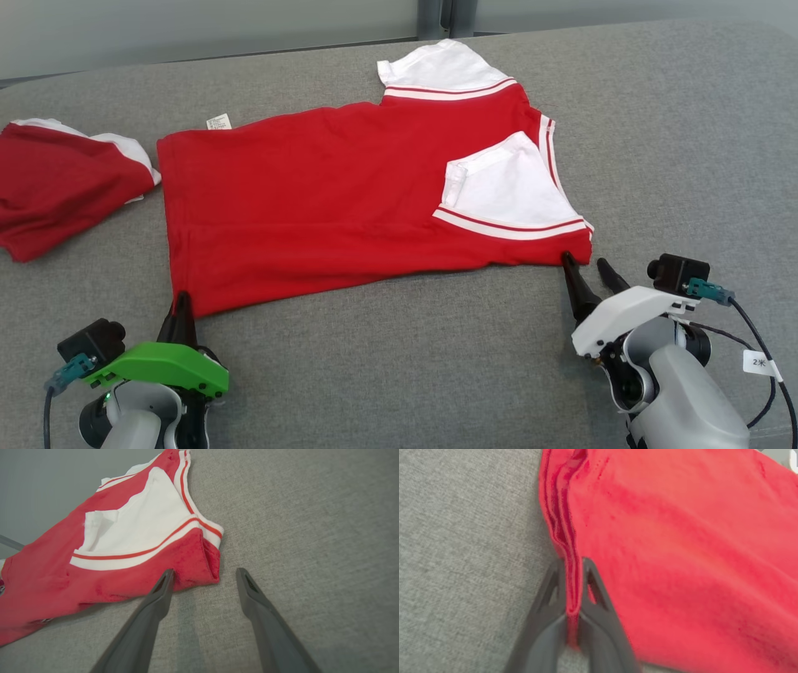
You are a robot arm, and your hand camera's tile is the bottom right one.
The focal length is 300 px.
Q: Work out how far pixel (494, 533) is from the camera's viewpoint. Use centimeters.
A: Around 12.1 centimeters.
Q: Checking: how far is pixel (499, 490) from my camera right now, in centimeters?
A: I'd estimate 13.2 centimeters.
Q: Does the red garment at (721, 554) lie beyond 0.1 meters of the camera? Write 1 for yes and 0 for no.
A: 1
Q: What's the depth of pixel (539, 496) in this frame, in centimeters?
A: Somewhere near 13.9 centimeters.
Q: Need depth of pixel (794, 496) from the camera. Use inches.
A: Pixel (794, 496) sits about 11.1 inches away.
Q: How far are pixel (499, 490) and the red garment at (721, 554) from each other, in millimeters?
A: Roughly 128 millimeters in a straight line.
